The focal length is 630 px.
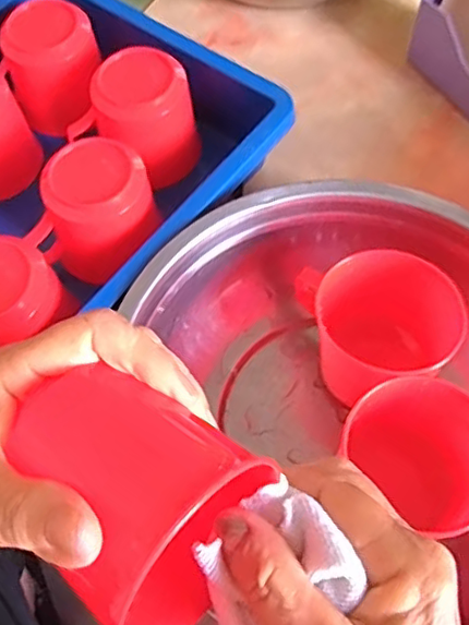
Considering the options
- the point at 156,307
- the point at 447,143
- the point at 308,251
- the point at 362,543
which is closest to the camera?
the point at 362,543

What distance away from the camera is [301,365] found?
40.7 cm

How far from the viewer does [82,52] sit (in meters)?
0.433

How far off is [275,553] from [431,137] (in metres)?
0.373

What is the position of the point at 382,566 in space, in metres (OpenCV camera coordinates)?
(0.046, 0.080, 0.206)

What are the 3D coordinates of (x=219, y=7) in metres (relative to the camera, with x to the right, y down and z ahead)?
(-0.013, -0.270, 0.545)

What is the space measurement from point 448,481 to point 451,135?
272 mm

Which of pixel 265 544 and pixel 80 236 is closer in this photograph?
pixel 265 544

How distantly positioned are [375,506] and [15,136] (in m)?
0.334

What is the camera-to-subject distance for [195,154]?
0.460 m

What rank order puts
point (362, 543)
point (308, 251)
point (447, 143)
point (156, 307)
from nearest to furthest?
point (362, 543) → point (156, 307) → point (308, 251) → point (447, 143)

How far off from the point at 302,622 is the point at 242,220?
0.766 feet

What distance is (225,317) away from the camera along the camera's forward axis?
1.317 ft

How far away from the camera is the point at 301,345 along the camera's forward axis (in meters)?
0.413

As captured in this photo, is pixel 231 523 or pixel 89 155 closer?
pixel 231 523

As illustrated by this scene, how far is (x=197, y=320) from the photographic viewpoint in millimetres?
393

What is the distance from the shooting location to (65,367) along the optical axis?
0.223 m

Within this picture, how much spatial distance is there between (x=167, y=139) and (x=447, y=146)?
215mm

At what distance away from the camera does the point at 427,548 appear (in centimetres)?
20.8

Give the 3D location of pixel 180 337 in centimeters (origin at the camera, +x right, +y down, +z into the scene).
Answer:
(-3.3, 1.5, 38.3)

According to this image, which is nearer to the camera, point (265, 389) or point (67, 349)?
point (67, 349)

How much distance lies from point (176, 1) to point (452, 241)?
34.3 centimetres

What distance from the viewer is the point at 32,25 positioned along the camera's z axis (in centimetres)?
42.1
